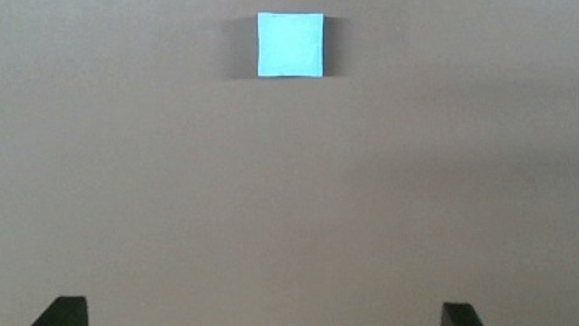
Tell me how wide the blue block is.
Answer: About 59 mm
Give me the depth of the blue block.
Answer: About 558 mm
